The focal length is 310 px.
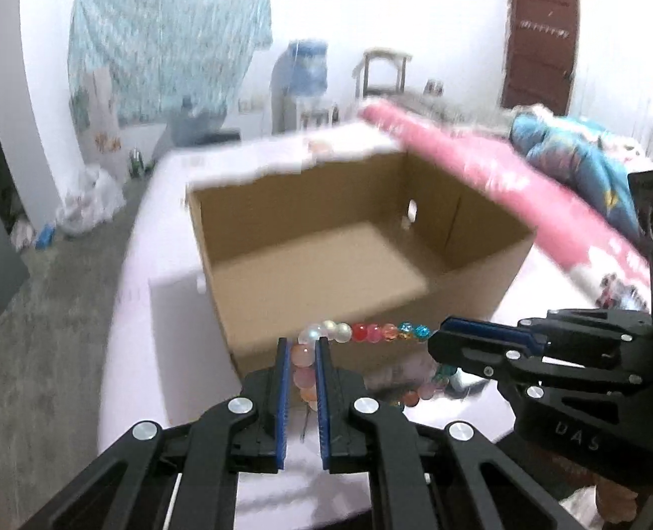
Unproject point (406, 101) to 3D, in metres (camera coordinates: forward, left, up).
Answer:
(0.859, -0.262, 0.519)

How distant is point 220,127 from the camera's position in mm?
1872

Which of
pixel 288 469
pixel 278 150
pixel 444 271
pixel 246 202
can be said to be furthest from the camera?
pixel 278 150

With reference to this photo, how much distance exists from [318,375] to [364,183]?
34.8cm

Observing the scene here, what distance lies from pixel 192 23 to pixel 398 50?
151.8 cm

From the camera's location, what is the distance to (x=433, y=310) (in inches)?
9.15

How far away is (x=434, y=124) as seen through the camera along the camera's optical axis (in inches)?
30.75

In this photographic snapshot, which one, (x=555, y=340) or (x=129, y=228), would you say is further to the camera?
(x=129, y=228)

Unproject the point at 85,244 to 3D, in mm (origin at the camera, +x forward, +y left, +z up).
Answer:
(1145, 1154, 108)

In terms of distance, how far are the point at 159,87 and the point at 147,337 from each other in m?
1.93

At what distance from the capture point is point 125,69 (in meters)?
1.32

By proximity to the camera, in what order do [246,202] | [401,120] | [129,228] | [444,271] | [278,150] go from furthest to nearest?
1. [129,228]
2. [401,120]
3. [278,150]
4. [444,271]
5. [246,202]

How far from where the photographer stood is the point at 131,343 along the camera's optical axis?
0.27 metres

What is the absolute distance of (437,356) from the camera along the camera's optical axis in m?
0.15

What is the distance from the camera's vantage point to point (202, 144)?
5.319 ft

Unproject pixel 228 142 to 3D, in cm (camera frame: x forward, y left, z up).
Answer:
(161.1, 55.3, 71.1)

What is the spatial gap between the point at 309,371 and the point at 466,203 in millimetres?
302

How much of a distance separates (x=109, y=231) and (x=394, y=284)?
1.45m

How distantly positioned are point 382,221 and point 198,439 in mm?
428

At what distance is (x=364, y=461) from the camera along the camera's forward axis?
6.6cm

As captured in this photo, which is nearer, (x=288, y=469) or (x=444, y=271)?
(x=288, y=469)

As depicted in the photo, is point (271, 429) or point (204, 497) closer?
point (204, 497)

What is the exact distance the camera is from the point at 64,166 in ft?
3.95
